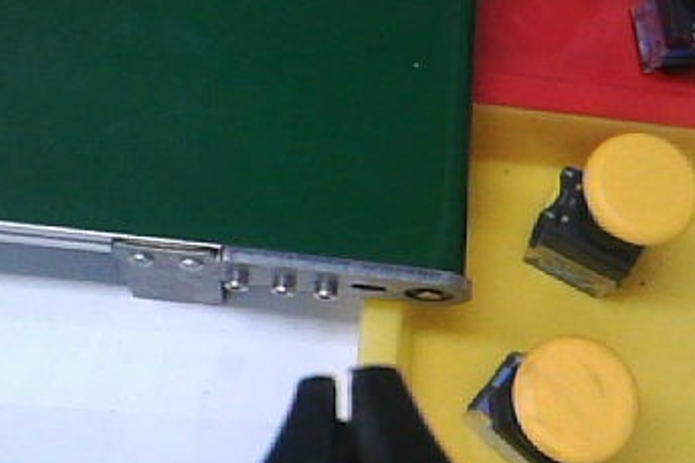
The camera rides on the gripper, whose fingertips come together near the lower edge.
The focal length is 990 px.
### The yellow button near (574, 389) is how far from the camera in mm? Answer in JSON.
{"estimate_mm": 297}

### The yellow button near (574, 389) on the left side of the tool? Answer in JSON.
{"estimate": false}

